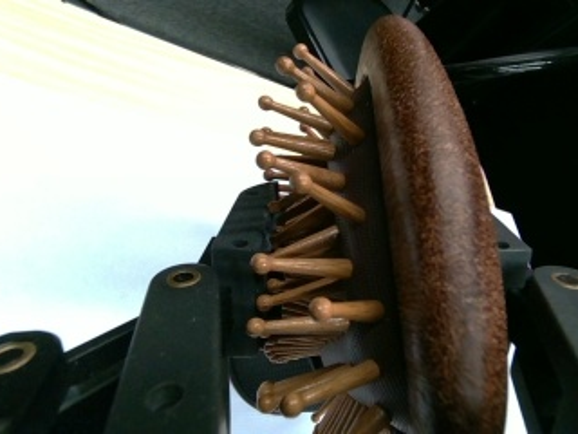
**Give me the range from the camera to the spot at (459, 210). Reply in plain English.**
That's 5.8 centimetres.

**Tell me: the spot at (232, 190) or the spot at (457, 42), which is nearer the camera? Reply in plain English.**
The spot at (232, 190), by the look of it.

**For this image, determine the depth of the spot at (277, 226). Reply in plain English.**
About 10.7 centimetres.

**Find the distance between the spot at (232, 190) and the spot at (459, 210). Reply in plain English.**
roughly 25.6 centimetres

